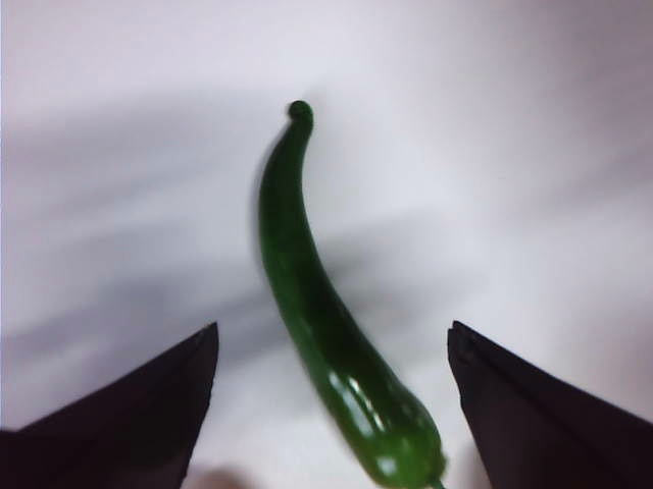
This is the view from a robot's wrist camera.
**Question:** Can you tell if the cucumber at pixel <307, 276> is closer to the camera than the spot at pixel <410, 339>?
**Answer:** yes

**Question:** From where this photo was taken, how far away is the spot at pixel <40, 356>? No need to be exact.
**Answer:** approximately 179 millimeters

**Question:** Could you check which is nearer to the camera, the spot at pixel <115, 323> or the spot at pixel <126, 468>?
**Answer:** the spot at pixel <126, 468>

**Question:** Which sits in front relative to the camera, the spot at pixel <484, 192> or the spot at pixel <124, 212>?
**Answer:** the spot at pixel <124, 212>

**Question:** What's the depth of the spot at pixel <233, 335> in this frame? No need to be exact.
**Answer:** approximately 197 millimeters

